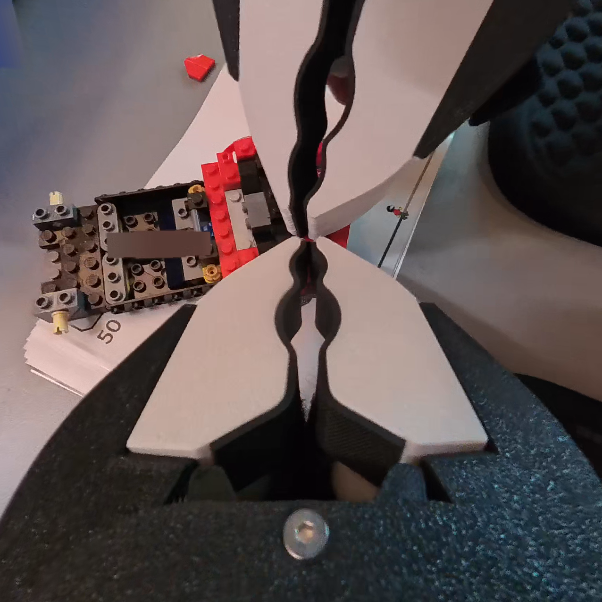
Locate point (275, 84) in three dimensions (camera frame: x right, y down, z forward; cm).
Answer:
(-0.7, -6.2, 10.3)

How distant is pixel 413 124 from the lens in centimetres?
9.2

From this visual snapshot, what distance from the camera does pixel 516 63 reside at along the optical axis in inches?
2.95

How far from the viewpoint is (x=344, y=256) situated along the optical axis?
4.46 inches

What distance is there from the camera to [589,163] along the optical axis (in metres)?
0.178

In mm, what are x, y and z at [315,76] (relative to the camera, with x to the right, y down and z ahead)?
(5, -65, 104)

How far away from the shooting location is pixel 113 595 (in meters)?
0.048

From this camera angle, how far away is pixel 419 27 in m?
0.079

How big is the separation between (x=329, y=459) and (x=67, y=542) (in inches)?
4.38

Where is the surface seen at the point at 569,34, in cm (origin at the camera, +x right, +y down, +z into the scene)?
(15.5, -15.4, 20.2)

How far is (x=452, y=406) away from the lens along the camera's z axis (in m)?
0.071

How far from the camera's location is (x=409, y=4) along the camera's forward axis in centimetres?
7.8

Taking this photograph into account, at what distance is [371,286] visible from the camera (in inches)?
3.98

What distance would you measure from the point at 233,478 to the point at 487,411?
4.8 centimetres
